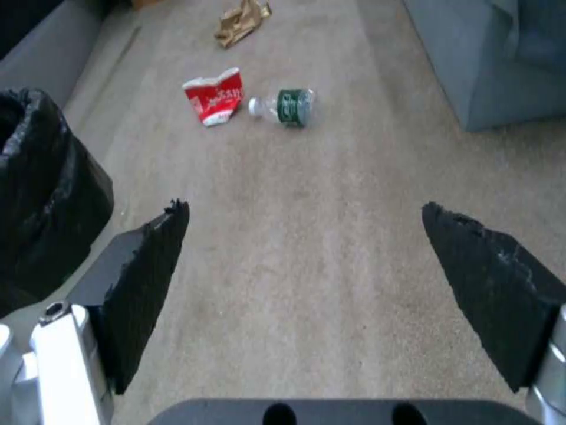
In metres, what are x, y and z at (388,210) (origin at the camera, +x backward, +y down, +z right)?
(-0.492, -0.004, 0.181)

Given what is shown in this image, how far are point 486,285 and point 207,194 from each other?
1.938ft

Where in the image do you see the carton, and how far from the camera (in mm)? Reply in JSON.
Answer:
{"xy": [215, 102], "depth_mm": 759}

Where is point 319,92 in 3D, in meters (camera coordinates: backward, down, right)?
(-0.718, -0.226, 0.091)

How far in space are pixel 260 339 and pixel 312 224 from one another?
176 mm

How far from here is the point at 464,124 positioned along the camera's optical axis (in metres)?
0.53

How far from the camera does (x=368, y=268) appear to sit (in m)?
0.45

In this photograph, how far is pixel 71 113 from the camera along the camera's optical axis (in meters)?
1.04

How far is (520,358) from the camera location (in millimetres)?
78

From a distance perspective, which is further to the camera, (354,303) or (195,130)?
(195,130)

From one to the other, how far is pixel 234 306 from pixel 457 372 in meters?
0.32

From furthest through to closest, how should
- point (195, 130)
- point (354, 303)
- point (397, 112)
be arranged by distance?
1. point (195, 130)
2. point (397, 112)
3. point (354, 303)

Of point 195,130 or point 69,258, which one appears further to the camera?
point 195,130

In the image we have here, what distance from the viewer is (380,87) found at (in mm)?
666

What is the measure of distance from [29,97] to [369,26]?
0.78 meters

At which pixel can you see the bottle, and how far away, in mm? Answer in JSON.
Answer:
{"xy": [286, 106], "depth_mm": 632}

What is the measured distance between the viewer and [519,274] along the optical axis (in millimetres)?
78

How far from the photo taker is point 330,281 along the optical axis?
0.45 metres

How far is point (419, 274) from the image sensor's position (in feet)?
1.39
